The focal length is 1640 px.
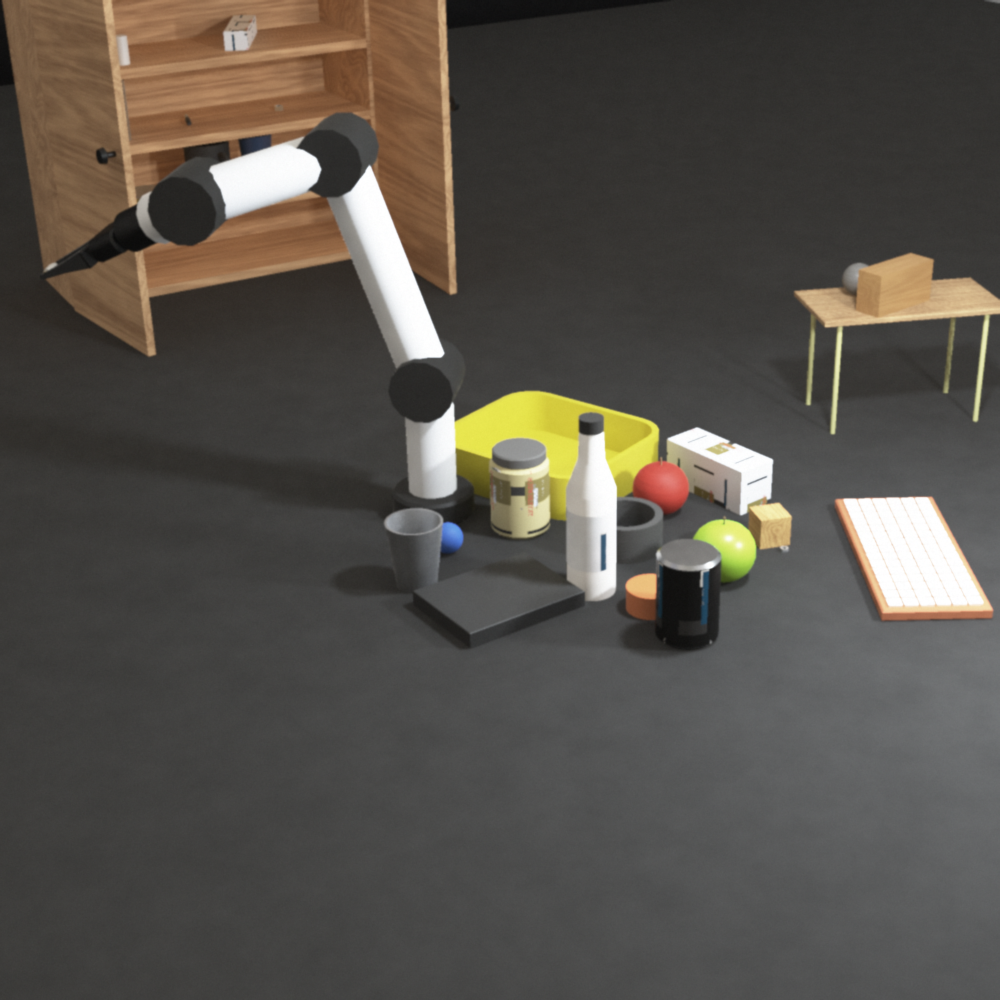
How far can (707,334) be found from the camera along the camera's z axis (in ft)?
9.207

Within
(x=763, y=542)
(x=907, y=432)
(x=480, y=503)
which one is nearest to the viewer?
(x=763, y=542)

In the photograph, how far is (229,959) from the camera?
1.441m

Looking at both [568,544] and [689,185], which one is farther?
[689,185]

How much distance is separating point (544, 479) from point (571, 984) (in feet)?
2.755

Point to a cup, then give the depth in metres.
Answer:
(414, 547), 1.983 metres

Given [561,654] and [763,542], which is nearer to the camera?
[561,654]

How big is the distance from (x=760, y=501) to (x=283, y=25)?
157.9 centimetres

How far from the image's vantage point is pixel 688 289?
301.9cm

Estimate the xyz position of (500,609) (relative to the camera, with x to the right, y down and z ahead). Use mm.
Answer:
(1, 130, 1939)

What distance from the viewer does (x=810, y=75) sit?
465.1cm

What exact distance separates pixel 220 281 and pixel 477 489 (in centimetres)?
106.9

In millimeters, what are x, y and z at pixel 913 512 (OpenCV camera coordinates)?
(543, 16, 2147)

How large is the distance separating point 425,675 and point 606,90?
3029 mm

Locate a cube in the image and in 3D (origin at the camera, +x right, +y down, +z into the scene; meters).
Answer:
(769, 525), at (0.344, 0.033, 2.090)

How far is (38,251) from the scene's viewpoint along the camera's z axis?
10.932 ft

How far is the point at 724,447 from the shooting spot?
223.0 cm

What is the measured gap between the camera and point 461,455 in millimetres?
2257

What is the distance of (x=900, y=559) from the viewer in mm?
2035
